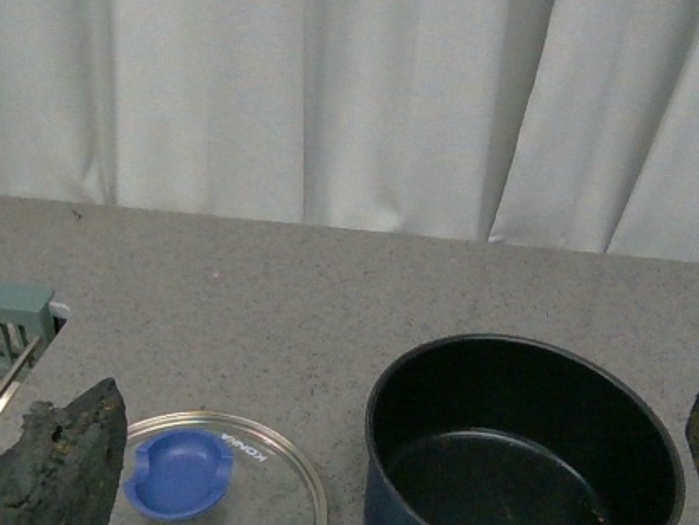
Is the spot at pixel (x=98, y=178) nearer the camera than the spot at pixel (x=399, y=301) is? Reply YES or NO.
=> NO
Please compare the spot at pixel (x=294, y=160) and the spot at pixel (x=290, y=311) and say which is nearer to the camera.
=> The spot at pixel (x=290, y=311)
Estimate depth: the spot at pixel (x=243, y=354).
=> Around 0.528 m
Depth estimate for the spot at pixel (x=575, y=285), please.
=> Around 0.651 m
Quick check: how far is the spot at pixel (x=243, y=354) from the spot at pixel (x=399, y=301)?
=> Around 0.156 m
what is distance of the spot at pixel (x=165, y=252) to the camera
=> Around 0.647 m
